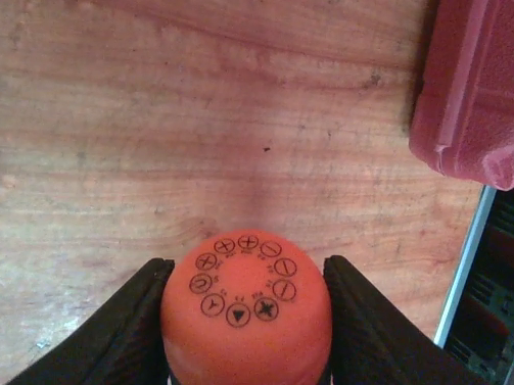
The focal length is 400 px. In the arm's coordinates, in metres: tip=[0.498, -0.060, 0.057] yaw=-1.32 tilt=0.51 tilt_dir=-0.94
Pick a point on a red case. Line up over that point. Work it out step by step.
Red case: at (496, 117)
Spot straight below the gripper: (249, 275)
Gap right in the image ≈ 0.084 m
Gap up in the image ≈ 0.029 m
Image right, in the arm's axes = (cos(yaw), sin(yaw)) = (cos(-1.32), sin(-1.32)) = (0.248, -0.969)
Image up, in the arm's axes = (-sin(yaw), cos(yaw)) = (0.969, 0.248)
Move = gap right · image right + gap up · image up = 0.084 · (0.248, -0.969) + 0.029 · (0.969, 0.248) = (0.049, -0.074) m
Target = tip + move = (0.498, -0.060) + (0.049, -0.074) = (0.547, -0.134) m
Length of the move = √(0.049² + (-0.074)²) = 0.089 m
Lined up to begin with (within 0.02 m)? 0.089 ≥ 0.02, so no
